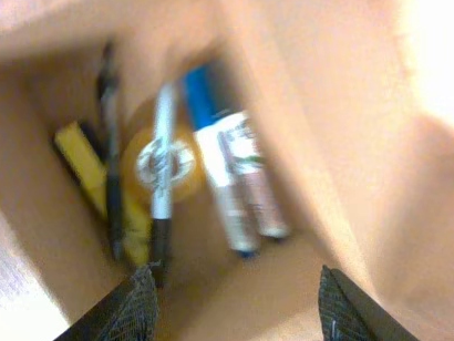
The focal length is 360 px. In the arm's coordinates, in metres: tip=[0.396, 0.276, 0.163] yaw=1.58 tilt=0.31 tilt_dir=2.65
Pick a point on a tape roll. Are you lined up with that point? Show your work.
Tape roll: at (183, 162)
Spot straight below the gripper: (205, 169)
Error right in the image ≈ -0.015 m
Error up in the image ≈ 0.005 m
Image right, in the arm's axes = (cos(yaw), sin(yaw)) = (cos(1.58), sin(1.58)) = (-0.009, 1.000)
Image up, in the arm's axes = (-sin(yaw), cos(yaw)) = (-1.000, -0.009)
Move = error right × image right + error up × image up = -0.015 × (-0.009, 1.000) + 0.005 × (-1.000, -0.009) = (-0.005, -0.015) m
New position = tip + move = (0.396, 0.276) + (-0.005, -0.015) = (0.391, 0.261) m
Length of the move = √((-0.005)² + (-0.015)²) = 0.016 m
Lined up (within 0.02 m)? 0.016 < 0.02, so yes
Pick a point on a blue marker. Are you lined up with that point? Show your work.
Blue marker: at (214, 146)
Spot straight below the gripper: (205, 169)
Error right in the image ≈ 0.006 m
Error up in the image ≈ 0.015 m
Image right, in the arm's axes = (cos(yaw), sin(yaw)) = (cos(1.58), sin(1.58)) = (-0.009, 1.000)
Image up, in the arm's axes = (-sin(yaw), cos(yaw)) = (-1.000, -0.009)
Move = error right × image right + error up × image up = 0.006 × (-0.009, 1.000) + 0.015 × (-1.000, -0.009) = (-0.015, 0.006) m
New position = tip + move = (0.396, 0.276) + (-0.015, 0.006) = (0.381, 0.282) m
Length of the move = √((-0.015)² + 0.006²) = 0.016 m
Lined up (within 0.02 m)? 0.016 < 0.02, so yes
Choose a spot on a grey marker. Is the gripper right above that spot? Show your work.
Grey marker: at (259, 195)
Spot straight below the gripper: (205, 169)
Error right in the image ≈ 0.041 m
Error up in the image ≈ -0.023 m
Image right, in the arm's axes = (cos(yaw), sin(yaw)) = (cos(1.58), sin(1.58)) = (-0.009, 1.000)
Image up, in the arm's axes = (-sin(yaw), cos(yaw)) = (-1.000, -0.009)
Move = error right × image right + error up × image up = 0.041 × (-0.009, 1.000) + (-0.023) × (-1.000, -0.009) = (0.023, 0.041) m
New position = tip + move = (0.396, 0.276) + (0.023, 0.041) = (0.419, 0.317) m
Length of the move = √(0.023² + 0.041²) = 0.047 m
Lined up (within 0.02 m)? 0.047 ≥ 0.02, so no
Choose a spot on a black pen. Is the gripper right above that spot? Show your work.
Black pen: at (110, 145)
Spot straight below the gripper: (205, 169)
Error right in the image ≈ -0.063 m
Error up in the image ≈ 0.017 m
Image right, in the arm's axes = (cos(yaw), sin(yaw)) = (cos(1.58), sin(1.58)) = (-0.009, 1.000)
Image up, in the arm's axes = (-sin(yaw), cos(yaw)) = (-1.000, -0.009)
Move = error right × image right + error up × image up = -0.063 × (-0.009, 1.000) + 0.017 × (-1.000, -0.009) = (-0.016, -0.063) m
New position = tip + move = (0.396, 0.276) + (-0.016, -0.063) = (0.380, 0.213) m
Length of the move = √((-0.016)² + (-0.063)²) = 0.065 m
Lined up (within 0.02 m)? 0.065 ≥ 0.02, so no
